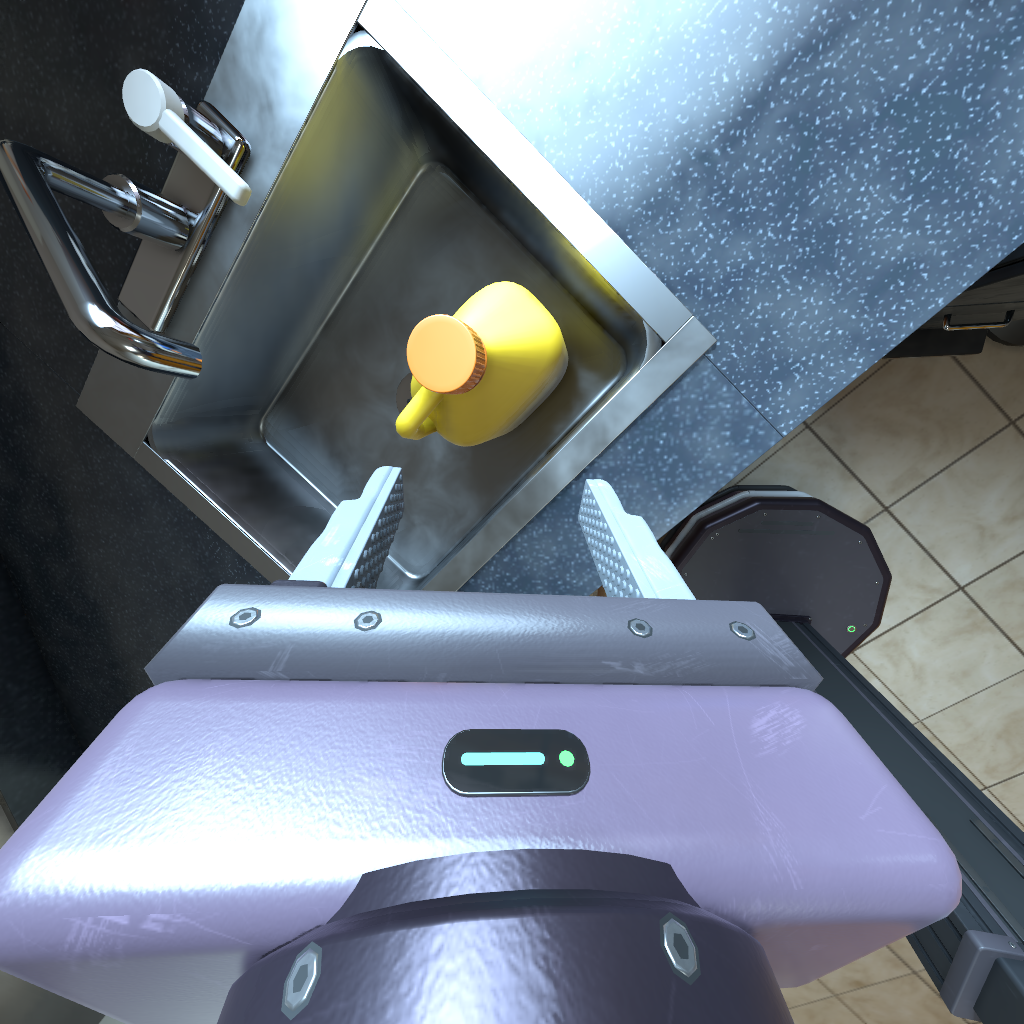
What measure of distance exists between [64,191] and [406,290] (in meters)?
0.284

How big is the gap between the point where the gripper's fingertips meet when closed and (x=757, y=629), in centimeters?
10.9

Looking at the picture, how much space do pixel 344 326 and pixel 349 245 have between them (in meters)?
0.094

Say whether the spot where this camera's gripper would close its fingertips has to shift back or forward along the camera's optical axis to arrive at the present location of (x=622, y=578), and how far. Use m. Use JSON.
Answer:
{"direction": "back", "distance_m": 0.048}

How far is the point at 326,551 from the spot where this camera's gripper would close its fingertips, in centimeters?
7.6

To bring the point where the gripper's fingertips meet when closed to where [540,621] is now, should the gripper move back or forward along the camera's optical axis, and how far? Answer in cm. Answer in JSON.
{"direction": "back", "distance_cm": 9.1}

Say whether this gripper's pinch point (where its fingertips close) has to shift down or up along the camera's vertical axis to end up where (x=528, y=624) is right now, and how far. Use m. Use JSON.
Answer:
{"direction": "down", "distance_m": 0.029}

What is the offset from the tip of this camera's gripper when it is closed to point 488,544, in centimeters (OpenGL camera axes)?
(-1.6, -4.1, -22.5)

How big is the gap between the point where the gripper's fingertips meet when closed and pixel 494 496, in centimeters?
36.9

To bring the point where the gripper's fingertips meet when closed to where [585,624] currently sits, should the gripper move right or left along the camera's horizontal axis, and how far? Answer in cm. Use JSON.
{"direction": "right", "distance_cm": 2.1}

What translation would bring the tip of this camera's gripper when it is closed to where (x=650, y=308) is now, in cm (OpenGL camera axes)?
(11.9, 15.6, -14.4)

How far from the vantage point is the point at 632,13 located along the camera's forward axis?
26.5 centimetres

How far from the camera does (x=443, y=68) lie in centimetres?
29.0

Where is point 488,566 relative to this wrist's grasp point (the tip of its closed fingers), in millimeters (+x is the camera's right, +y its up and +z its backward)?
(-17, -64, -235)

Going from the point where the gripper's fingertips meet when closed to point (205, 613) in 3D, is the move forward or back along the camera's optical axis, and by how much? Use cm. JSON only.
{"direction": "back", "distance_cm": 9.7}

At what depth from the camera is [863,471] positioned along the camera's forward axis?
1105 mm

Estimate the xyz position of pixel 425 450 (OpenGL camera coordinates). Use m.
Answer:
(-0.120, 0.085, -0.532)

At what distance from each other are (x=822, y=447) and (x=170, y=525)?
1473mm

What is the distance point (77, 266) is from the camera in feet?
0.668

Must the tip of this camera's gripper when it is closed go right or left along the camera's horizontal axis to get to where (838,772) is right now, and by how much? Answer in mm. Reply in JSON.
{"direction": "right", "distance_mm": 52}
